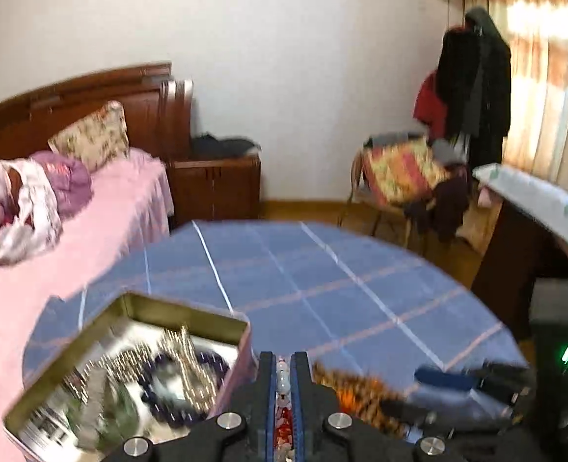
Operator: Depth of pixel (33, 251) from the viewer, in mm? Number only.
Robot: 660
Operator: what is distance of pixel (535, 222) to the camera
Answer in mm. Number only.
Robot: 873
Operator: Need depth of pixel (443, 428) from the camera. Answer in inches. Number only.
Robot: 5.5
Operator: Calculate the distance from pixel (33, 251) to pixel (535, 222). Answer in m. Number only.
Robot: 1.717
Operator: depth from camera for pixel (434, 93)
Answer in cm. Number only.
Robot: 170.2
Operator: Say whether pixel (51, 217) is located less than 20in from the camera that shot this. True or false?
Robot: false
